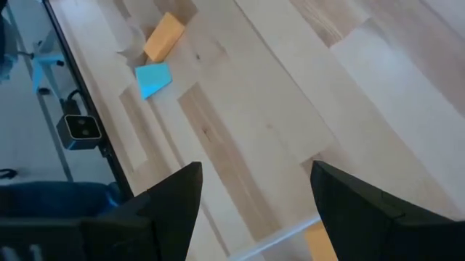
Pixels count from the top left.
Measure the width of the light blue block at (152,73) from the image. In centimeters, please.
~4.3 cm
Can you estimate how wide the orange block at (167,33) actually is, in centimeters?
~3.3 cm
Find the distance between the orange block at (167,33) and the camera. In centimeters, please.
~30.2 cm
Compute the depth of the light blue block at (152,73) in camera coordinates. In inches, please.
~12.2 in
